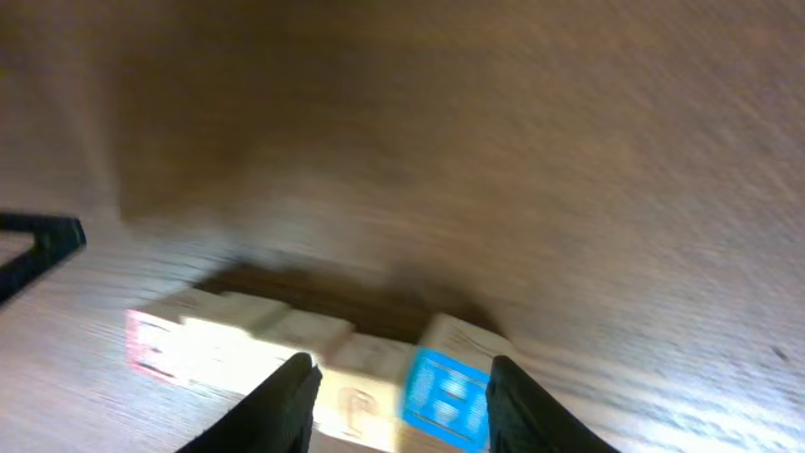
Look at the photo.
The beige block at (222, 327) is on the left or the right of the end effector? left
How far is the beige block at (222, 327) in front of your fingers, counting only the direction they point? 5.5 cm
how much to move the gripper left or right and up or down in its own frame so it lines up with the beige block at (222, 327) left: 6.9 cm and down: 3.1 cm
